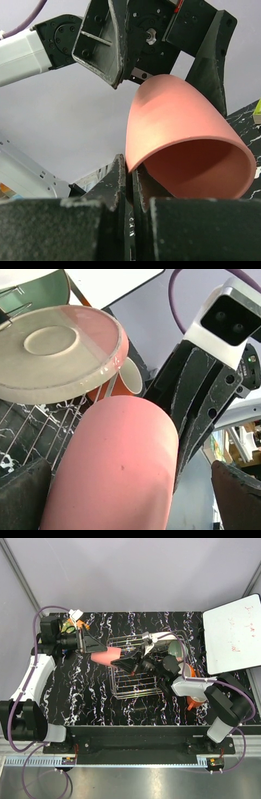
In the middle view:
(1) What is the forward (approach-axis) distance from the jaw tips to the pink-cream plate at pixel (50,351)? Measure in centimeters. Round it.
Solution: approx. 21 centimeters
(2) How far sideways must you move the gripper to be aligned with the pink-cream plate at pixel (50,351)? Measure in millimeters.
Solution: 106 millimeters to the left
